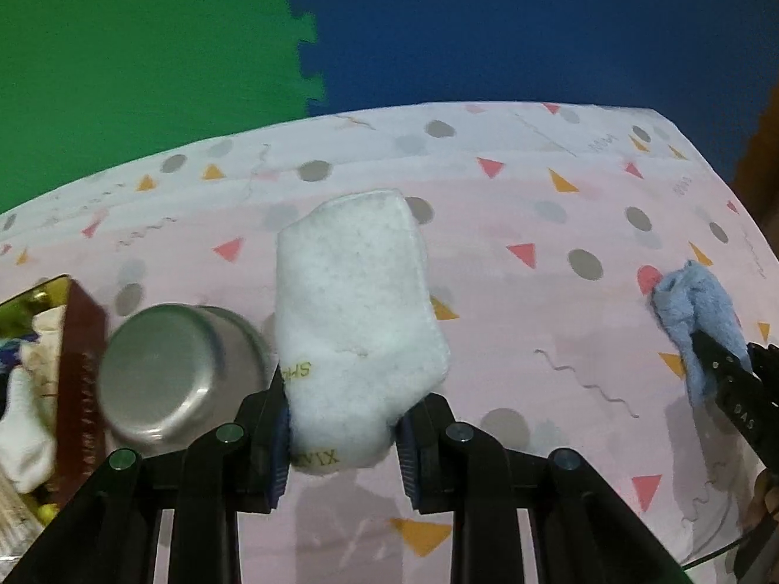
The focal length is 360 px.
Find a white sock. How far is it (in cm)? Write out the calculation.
Pixel: (357, 319)
Endpoints: (275, 343), (437, 321)
Span in pixels = sqrt((437 - 275)**2 + (343 - 321)**2) = 163 px
Actual span ~ 4.9 cm
Distance from the camera = focal length * actual span / span in pixels = 360 * 4.9 / 163 = 10.8 cm
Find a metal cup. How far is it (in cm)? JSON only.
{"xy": [183, 372], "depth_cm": 17.8}
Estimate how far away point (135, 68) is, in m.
0.310
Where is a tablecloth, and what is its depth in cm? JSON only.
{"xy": [525, 201], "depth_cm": 28.6}
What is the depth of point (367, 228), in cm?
10.8
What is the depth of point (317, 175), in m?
0.325
